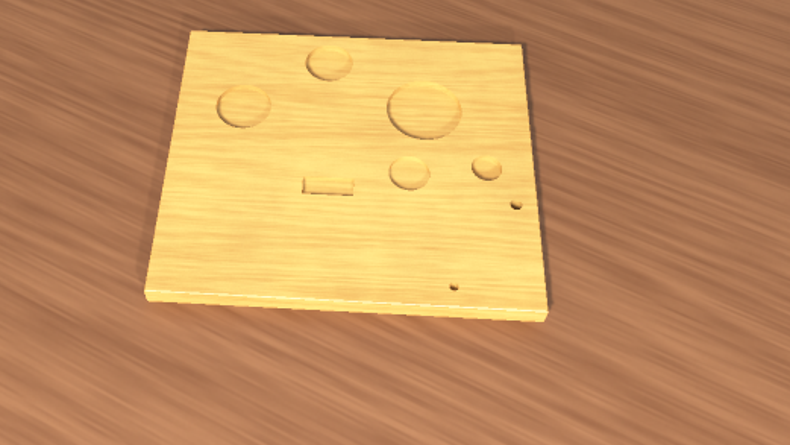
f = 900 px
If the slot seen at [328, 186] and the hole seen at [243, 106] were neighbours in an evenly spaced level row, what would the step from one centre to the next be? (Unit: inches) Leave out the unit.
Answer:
3
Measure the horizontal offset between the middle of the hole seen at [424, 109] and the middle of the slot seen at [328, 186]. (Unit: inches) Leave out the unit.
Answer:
3
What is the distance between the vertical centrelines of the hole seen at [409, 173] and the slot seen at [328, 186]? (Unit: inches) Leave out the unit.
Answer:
2
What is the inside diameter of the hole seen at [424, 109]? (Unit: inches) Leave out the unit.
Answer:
2
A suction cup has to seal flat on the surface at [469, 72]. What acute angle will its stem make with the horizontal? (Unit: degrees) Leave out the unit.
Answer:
90
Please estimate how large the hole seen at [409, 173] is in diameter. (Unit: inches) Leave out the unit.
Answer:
1
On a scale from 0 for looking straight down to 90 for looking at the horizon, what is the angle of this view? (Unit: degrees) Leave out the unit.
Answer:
32
